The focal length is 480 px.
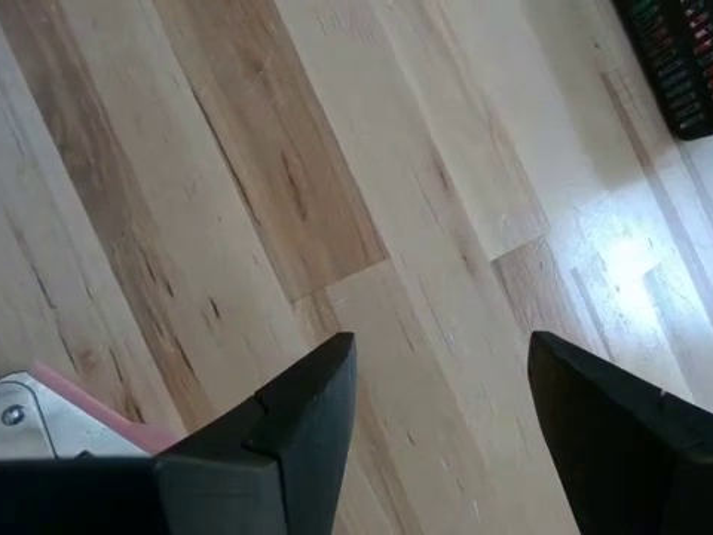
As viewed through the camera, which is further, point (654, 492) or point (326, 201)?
point (326, 201)

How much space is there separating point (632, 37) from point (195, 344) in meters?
0.307

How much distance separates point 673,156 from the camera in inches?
10.95

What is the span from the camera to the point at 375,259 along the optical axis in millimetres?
183

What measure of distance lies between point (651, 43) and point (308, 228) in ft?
0.818

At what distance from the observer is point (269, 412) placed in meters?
0.071

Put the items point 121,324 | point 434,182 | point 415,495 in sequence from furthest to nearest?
point 434,182
point 415,495
point 121,324

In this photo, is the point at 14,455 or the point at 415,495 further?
the point at 415,495

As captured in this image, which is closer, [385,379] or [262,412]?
[262,412]

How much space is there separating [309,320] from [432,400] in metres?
0.056

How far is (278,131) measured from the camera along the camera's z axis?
17.9cm

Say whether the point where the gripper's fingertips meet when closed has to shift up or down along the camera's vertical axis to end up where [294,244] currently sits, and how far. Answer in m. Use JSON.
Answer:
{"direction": "up", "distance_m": 0.027}

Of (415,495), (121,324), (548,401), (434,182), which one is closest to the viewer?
(548,401)

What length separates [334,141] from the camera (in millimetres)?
188

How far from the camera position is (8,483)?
38 millimetres

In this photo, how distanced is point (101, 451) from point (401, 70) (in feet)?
0.578

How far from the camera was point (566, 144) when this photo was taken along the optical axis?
241mm

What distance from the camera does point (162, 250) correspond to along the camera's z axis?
0.509ft

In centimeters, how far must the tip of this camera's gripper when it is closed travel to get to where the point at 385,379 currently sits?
7.1

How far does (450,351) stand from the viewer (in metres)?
0.187

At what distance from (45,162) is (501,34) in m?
0.207

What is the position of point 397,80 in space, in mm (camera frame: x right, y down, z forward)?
(18, -80, 206)

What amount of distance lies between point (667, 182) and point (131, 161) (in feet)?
0.919

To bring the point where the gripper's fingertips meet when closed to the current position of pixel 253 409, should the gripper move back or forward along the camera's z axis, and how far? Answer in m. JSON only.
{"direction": "back", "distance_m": 0.036}

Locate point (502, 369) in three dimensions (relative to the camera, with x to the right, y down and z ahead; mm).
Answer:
(61, 42, 195)

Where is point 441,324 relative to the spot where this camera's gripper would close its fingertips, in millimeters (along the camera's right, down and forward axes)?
(13, 3, 81)

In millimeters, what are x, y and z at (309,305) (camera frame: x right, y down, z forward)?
(-16, 13, 169)
